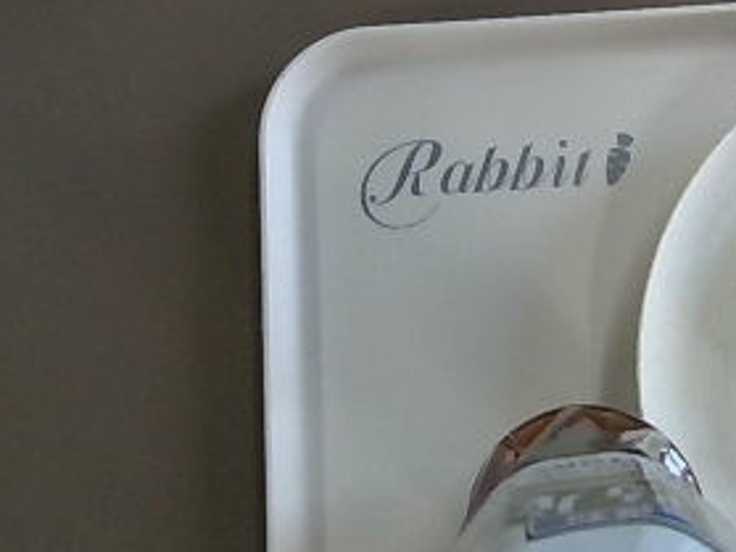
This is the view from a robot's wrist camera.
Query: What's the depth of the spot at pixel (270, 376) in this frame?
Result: Roughly 38.2 cm from the viewpoint.
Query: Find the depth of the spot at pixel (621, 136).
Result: I'd say 37.6 cm.
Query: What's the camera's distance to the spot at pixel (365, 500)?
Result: 38.3 cm or so.
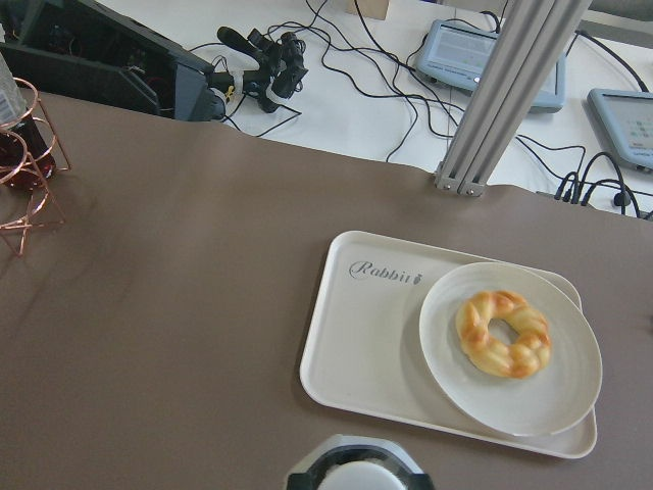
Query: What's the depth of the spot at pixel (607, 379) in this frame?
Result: Roughly 52.3 cm from the viewpoint.
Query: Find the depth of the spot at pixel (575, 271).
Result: I'd say 60.2 cm.
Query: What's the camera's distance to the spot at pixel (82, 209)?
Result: 57.5 cm or so.
